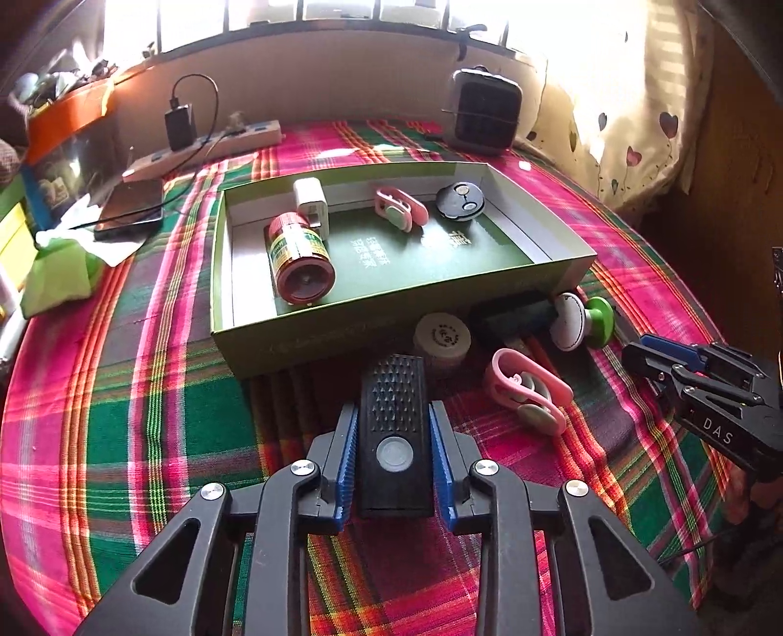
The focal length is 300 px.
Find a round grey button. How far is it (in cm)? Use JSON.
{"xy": [395, 453], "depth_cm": 10.2}
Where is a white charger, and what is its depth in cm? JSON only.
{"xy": [311, 202], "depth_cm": 17.4}
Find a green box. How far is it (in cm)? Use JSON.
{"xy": [395, 277], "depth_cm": 18.3}
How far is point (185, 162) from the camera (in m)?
0.296
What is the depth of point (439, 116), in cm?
49.9
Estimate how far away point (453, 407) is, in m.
0.136
